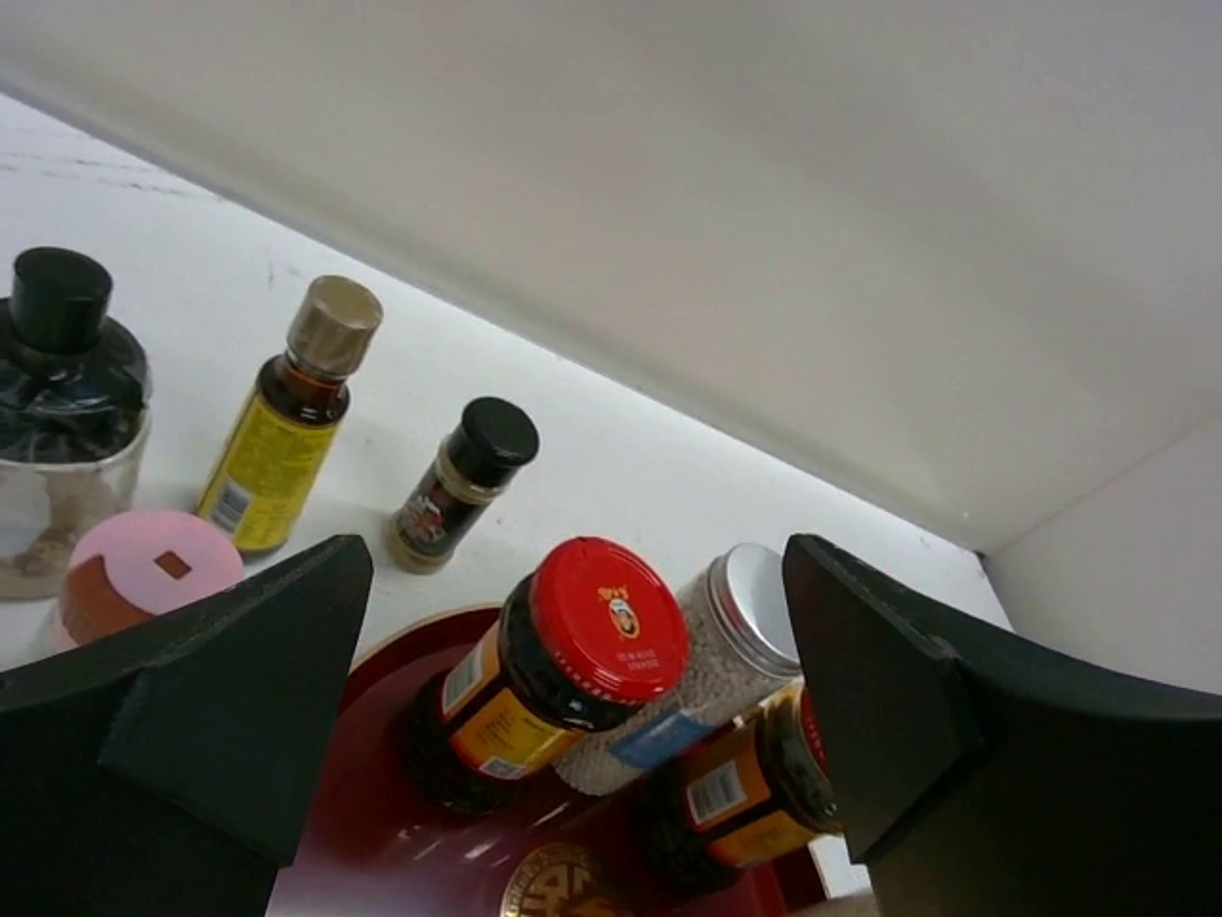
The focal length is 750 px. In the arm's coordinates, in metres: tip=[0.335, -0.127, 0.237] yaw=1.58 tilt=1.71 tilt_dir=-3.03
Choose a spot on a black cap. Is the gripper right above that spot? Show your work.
Black cap: at (62, 287)
Going straight down, the gripper lands at: (244, 892)
Offset right in the image ≈ -0.133 m
Offset up in the image ≈ 0.099 m
Image right, in the arm's axes = (cos(yaw), sin(yaw)) = (cos(1.58), sin(1.58)) = (-0.009, 1.000)
Image up, in the arm's axes = (-sin(yaw), cos(yaw)) = (-1.000, -0.009)
Move = offset right × image right + offset up × image up = -0.133 × (-0.009, 1.000) + 0.099 × (-1.000, -0.009) = (-0.098, -0.134) m
Goal = tip + move = (0.335, -0.127) + (-0.098, -0.134) = (0.237, -0.261) m
Distance to move = √((-0.098)² + (-0.134)²) = 0.166 m
Lined up (within 0.02 m)? 0.166 ≥ 0.02, so no
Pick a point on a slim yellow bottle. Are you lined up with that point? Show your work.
Slim yellow bottle: at (256, 491)
Going straight down, the gripper lands at: (244, 892)
Offset right in the image ≈ -0.058 m
Offset up in the image ≈ 0.129 m
Image right, in the arm's axes = (cos(yaw), sin(yaw)) = (cos(1.58), sin(1.58)) = (-0.009, 1.000)
Image up, in the arm's axes = (-sin(yaw), cos(yaw)) = (-1.000, -0.009)
Move = offset right × image right + offset up × image up = -0.058 × (-0.009, 1.000) + 0.129 × (-1.000, -0.009) = (-0.128, -0.059) m
Goal = tip + move = (0.335, -0.127) + (-0.128, -0.059) = (0.207, -0.186) m
Distance to move = √((-0.128)² + (-0.059)²) = 0.141 m
Lined up (within 0.02 m)? 0.141 ≥ 0.02, so no
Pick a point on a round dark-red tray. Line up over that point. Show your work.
Round dark-red tray: at (384, 851)
Going straight down, the gripper lands at: (244, 892)
Offset right in the image ≈ 0.049 m
Offset up in the image ≈ 0.026 m
Image right, in the arm's axes = (cos(yaw), sin(yaw)) = (cos(1.58), sin(1.58)) = (-0.009, 1.000)
Image up, in the arm's axes = (-sin(yaw), cos(yaw)) = (-1.000, -0.009)
Move = offset right × image right + offset up × image up = 0.049 × (-0.009, 1.000) + 0.026 × (-1.000, -0.009) = (-0.026, 0.049) m
Goal = tip + move = (0.335, -0.127) + (-0.026, 0.049) = (0.309, -0.078) m
Distance to move = √((-0.026)² + 0.049²) = 0.055 m
Already lined up (within 0.02 m)? 0.055 ≥ 0.02, so no
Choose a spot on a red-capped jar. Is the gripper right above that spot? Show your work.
Red-capped jar: at (587, 640)
Going straight down, the gripper lands at: (244, 892)
Offset right in the image ≈ 0.057 m
Offset up in the image ≈ 0.051 m
Image right, in the arm's axes = (cos(yaw), sin(yaw)) = (cos(1.58), sin(1.58)) = (-0.009, 1.000)
Image up, in the arm's axes = (-sin(yaw), cos(yaw)) = (-1.000, -0.009)
Move = offset right × image right + offset up × image up = 0.057 × (-0.009, 1.000) + 0.051 × (-1.000, -0.009) = (-0.052, 0.057) m
Goal = tip + move = (0.335, -0.127) + (-0.052, 0.057) = (0.283, -0.070) m
Distance to move = √((-0.052)² + 0.057²) = 0.077 m
Lined up (within 0.02 m)? 0.077 ≥ 0.02, so no
